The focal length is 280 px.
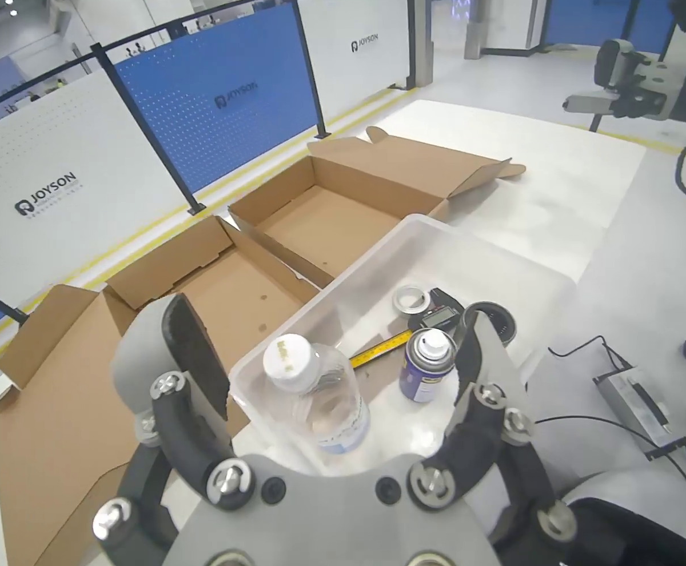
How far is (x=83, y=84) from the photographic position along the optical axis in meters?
1.481

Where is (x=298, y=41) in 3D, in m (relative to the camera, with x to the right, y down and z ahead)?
(-0.361, -1.980, 2.212)

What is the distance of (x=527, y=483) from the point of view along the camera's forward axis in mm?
67

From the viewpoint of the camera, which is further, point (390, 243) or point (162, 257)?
point (162, 257)

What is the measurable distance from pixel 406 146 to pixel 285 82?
224.0cm

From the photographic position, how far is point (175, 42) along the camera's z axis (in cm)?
168.8

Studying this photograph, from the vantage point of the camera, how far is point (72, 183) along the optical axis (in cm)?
165.3

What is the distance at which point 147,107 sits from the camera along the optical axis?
175.6 centimetres

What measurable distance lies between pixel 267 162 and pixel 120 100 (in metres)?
1.167

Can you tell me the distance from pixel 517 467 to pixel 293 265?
1.188 feet

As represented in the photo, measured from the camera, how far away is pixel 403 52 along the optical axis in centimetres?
297.5

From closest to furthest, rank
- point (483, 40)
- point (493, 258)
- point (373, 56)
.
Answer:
point (493, 258) < point (373, 56) < point (483, 40)

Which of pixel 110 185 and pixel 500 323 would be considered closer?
pixel 500 323

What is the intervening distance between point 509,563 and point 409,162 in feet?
1.968

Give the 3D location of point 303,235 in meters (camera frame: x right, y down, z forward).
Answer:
(-0.073, -0.087, 0.511)

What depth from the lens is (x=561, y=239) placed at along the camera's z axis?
0.423 metres

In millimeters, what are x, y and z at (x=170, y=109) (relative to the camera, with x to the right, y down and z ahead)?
(-1220, -1231, 1852)

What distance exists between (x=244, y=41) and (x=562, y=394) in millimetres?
2817

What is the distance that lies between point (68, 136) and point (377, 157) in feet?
6.946

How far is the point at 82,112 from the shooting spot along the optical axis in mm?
1532

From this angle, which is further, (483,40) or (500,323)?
(483,40)

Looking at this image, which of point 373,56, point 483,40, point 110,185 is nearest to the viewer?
point 110,185

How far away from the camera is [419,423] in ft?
0.930
